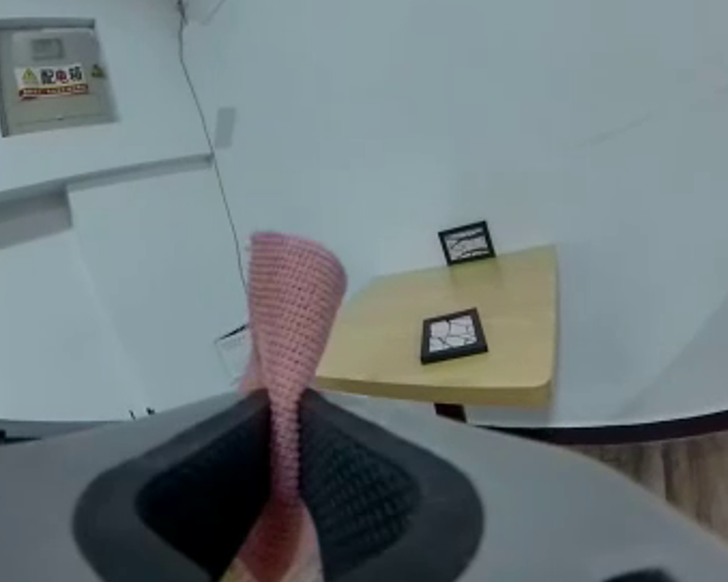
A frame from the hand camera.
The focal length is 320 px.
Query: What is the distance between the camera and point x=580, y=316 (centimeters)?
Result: It's roughly 89.3 centimeters from the lens.
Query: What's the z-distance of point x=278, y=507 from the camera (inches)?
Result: Maybe 4.1 inches.
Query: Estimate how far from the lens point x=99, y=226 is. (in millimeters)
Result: Approximately 892 millimeters.
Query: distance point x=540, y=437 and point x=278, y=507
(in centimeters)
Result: About 126.4 centimeters apart.
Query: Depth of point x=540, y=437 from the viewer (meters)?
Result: I'd say 1.098 meters.
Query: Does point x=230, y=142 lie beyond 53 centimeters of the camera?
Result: yes
